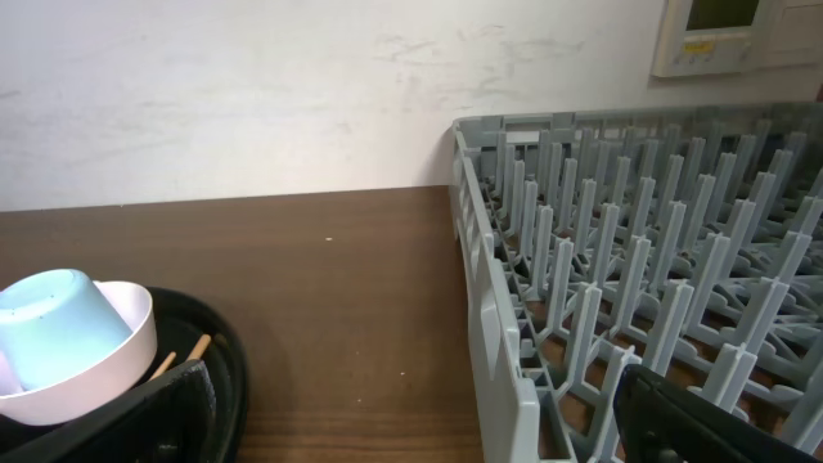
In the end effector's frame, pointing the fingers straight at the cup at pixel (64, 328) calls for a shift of 9.3 inches to the left and 4.3 inches down.
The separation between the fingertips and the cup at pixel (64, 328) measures 12.0 inches.
